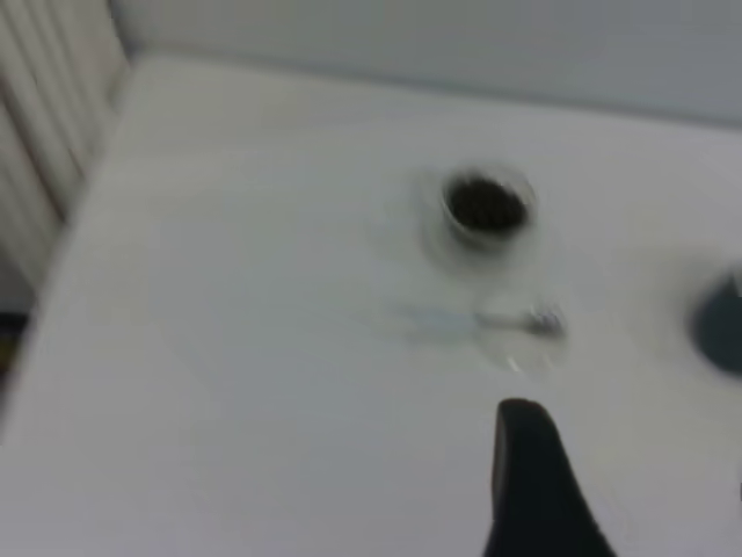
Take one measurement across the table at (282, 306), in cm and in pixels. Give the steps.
Real span: about 60.0 cm
Opposite edges: (41, 306), (696, 306)
Span in pixels = 696 - 41 = 655 px
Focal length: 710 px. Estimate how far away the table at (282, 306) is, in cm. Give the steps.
Depth = focal length * real span / span in pixels = 710 * 60.0 / 655 = 65.0 cm
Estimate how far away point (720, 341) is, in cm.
62.1
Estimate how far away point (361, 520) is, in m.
0.560
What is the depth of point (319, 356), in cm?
62.7
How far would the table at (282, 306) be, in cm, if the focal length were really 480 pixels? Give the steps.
Depth = focal length * real span / span in pixels = 480 * 60.0 / 655 = 44.0 cm
